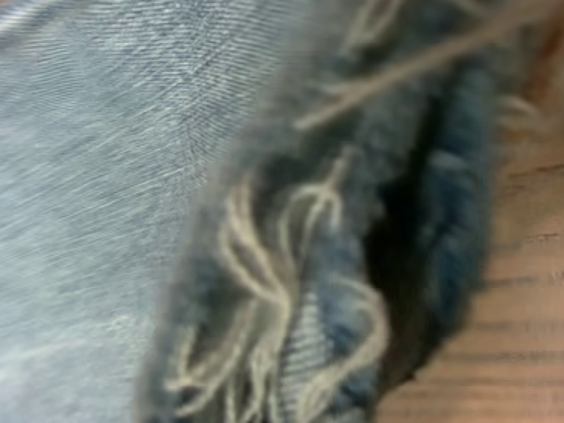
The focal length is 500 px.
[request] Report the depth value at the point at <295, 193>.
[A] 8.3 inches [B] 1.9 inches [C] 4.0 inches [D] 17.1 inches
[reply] [C]
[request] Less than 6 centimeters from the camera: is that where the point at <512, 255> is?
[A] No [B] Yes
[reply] [A]
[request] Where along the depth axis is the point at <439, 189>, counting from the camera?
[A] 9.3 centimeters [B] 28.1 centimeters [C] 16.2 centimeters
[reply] [A]
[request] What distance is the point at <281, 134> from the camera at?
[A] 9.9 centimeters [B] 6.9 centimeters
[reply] [A]
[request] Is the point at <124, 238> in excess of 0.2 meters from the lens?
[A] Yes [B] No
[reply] [B]
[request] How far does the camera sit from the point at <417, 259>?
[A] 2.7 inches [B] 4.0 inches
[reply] [B]
